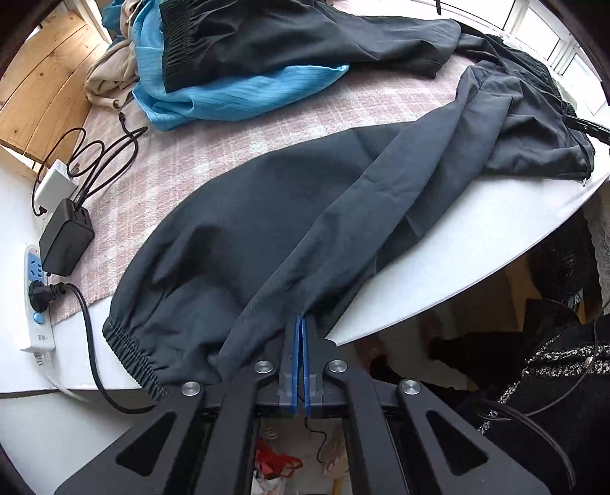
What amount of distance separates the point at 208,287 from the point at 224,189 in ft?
0.208

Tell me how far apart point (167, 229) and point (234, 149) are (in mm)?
78

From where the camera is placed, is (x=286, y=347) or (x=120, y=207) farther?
(x=120, y=207)

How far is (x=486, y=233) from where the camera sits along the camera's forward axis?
13.5cm

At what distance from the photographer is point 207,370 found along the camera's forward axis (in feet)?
0.393

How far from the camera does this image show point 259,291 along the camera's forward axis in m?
0.117

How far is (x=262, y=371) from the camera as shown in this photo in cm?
7.3

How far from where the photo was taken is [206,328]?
0.124 metres

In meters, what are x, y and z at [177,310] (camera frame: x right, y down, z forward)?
(-0.077, 0.033, 0.130)

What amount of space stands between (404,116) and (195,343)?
23.1 cm

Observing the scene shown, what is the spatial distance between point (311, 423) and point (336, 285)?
0.971 metres

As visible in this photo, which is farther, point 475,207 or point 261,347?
point 475,207

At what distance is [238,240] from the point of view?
13.3 cm

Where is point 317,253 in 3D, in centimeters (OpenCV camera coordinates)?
(0.8, -0.3, 11.9)

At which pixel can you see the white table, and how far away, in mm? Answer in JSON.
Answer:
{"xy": [477, 244], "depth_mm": 133}

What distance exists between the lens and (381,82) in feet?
0.560

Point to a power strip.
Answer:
(39, 336)

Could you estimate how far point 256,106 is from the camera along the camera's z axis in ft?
0.521

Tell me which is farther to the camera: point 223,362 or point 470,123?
point 470,123
